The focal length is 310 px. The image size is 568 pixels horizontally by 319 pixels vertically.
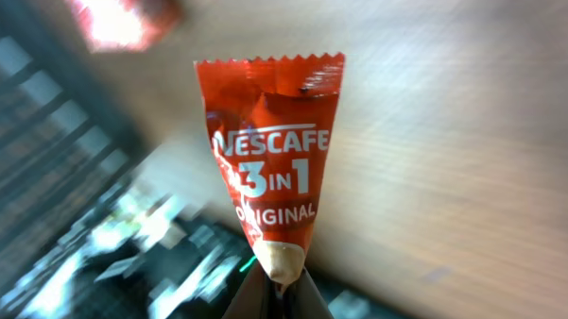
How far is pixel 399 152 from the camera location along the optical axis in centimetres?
16.3

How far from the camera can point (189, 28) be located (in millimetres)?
189

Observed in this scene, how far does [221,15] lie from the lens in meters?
0.164

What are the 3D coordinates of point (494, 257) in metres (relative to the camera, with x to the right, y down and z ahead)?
(0.124, 0.058, 0.181)

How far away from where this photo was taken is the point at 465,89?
11.6 cm

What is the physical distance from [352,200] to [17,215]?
322 millimetres

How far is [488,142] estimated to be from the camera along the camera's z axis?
128 mm

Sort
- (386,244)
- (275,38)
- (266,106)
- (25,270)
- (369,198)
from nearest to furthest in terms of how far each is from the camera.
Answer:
(266,106) < (275,38) < (369,198) < (386,244) < (25,270)

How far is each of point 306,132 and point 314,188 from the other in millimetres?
15

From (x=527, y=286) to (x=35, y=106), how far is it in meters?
0.430

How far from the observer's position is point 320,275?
0.375 m

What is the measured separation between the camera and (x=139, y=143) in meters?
0.388

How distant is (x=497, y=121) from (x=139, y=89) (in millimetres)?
311

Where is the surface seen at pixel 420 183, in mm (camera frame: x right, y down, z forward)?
(76, 13, 171)

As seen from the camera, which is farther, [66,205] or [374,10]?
[66,205]

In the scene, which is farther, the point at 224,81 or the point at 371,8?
the point at 371,8

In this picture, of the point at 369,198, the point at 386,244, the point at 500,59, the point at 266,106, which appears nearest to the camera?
the point at 266,106

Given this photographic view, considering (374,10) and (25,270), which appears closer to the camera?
(374,10)

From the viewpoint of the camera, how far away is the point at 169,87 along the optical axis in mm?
270

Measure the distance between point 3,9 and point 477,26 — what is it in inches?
14.99

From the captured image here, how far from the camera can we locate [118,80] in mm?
333

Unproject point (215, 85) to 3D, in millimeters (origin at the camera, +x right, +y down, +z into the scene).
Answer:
(-16, -17, 70)
